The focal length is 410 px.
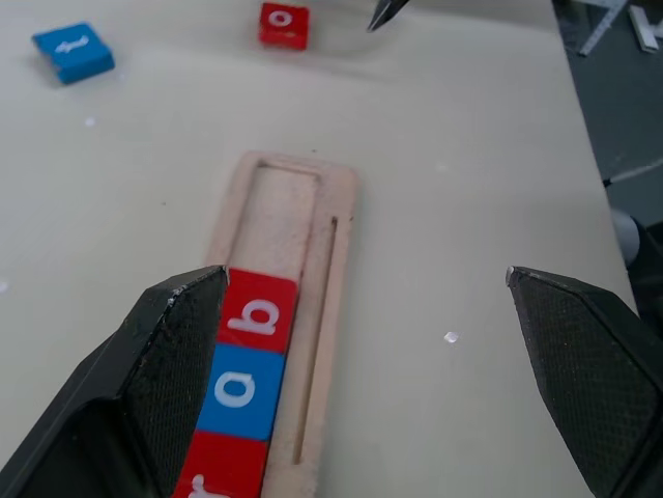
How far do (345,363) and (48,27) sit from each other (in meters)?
0.24

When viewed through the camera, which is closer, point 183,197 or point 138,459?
point 138,459

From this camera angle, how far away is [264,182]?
7.70 inches

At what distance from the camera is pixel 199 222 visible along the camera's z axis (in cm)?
18.3

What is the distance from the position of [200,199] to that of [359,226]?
75 mm

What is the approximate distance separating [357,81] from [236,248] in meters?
0.13

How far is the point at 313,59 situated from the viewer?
240 millimetres

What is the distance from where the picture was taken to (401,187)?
0.21 metres

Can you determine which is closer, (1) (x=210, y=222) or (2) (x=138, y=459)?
(2) (x=138, y=459)

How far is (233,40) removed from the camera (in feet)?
0.78

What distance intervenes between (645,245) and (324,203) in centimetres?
30.3

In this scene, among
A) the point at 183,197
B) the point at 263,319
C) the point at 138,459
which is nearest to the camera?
the point at 138,459

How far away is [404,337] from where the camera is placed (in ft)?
0.56

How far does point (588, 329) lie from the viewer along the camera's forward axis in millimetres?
72

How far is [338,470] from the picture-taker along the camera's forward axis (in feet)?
0.47

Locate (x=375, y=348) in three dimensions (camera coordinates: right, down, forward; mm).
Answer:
(18, 40, 167)

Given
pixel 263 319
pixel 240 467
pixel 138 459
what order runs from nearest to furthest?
pixel 138 459
pixel 240 467
pixel 263 319

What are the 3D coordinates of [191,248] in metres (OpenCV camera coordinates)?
(-0.061, -0.001, 0.177)

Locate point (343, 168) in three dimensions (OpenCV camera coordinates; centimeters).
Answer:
(0.6, -4.1, 20.3)

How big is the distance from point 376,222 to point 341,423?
91 millimetres

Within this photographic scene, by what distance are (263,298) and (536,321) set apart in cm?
10.2

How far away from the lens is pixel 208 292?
9.0 centimetres
